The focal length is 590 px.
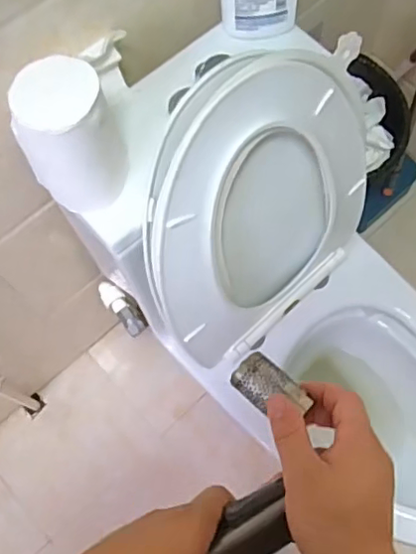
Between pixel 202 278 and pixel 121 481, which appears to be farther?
pixel 121 481

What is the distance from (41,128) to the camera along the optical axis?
531mm

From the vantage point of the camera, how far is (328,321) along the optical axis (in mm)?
996

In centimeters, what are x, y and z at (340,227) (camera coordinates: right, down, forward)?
(21.6, -8.0, 94.8)

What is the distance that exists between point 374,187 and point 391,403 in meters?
0.533

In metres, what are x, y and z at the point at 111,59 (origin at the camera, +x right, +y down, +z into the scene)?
(-0.109, -0.250, 0.688)

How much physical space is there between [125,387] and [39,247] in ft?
1.663

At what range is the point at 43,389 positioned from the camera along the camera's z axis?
4.347 ft

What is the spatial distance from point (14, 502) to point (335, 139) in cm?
98.8

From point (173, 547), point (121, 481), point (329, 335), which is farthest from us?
point (121, 481)

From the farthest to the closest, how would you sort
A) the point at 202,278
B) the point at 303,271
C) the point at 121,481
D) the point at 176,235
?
the point at 121,481 > the point at 303,271 > the point at 202,278 > the point at 176,235

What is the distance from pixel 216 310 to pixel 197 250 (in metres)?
0.142

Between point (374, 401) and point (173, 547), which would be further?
point (374, 401)

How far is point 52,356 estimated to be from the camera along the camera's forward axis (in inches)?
48.83

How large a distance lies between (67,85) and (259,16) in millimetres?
276

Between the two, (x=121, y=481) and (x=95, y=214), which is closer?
(x=95, y=214)

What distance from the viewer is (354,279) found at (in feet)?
3.211

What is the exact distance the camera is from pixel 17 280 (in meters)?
0.941

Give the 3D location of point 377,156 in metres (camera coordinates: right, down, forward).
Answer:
(0.296, -0.210, 1.006)

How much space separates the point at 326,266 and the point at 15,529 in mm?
823

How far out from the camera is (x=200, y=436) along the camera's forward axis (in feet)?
4.212

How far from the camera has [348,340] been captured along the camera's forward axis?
100.8cm

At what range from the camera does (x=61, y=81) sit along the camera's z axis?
21.51 inches
